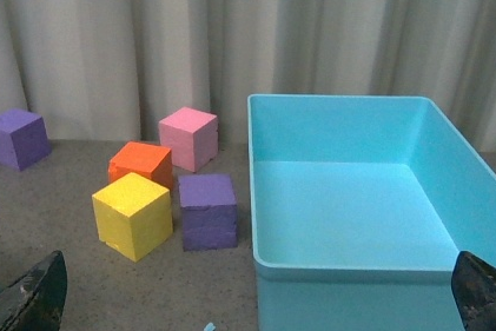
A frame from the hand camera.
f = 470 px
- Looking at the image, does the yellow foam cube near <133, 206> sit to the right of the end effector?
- No.
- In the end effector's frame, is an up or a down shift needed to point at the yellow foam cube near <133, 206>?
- Go down.
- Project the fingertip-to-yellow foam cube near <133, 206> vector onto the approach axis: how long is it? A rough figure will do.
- 0.31 metres in the pointing direction.
